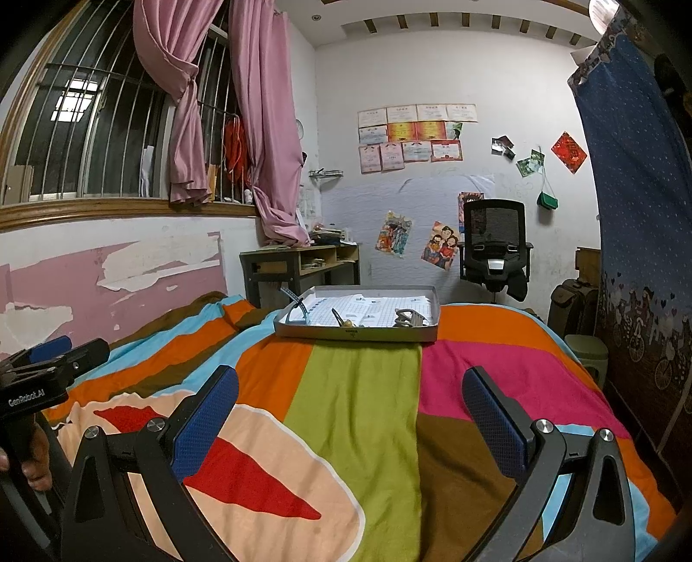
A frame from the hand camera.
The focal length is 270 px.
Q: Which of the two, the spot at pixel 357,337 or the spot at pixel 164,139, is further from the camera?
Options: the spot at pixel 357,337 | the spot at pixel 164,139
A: the spot at pixel 164,139
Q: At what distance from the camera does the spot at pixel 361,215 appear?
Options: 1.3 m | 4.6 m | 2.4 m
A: 2.4 m
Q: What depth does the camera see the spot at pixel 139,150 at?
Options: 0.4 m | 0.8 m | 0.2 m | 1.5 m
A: 0.8 m
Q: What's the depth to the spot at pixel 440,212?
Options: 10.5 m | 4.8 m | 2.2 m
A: 2.2 m
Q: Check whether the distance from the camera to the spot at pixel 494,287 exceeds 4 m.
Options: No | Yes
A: No
